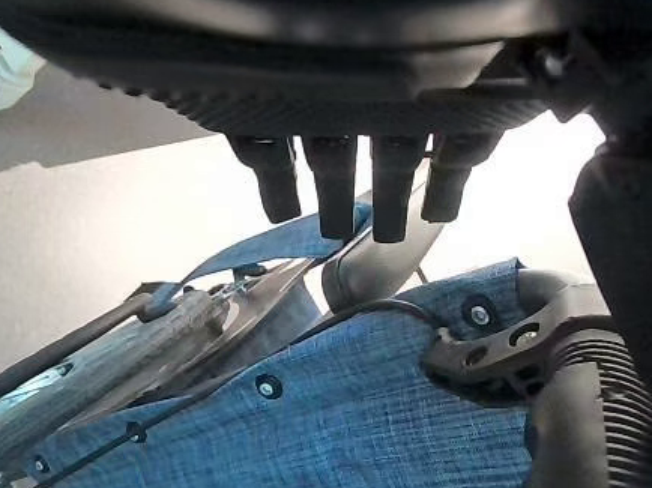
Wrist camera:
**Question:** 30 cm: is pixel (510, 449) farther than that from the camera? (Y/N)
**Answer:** N.

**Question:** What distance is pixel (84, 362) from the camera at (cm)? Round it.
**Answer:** 23 cm.

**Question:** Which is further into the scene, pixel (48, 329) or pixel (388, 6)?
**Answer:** Pixel (48, 329).

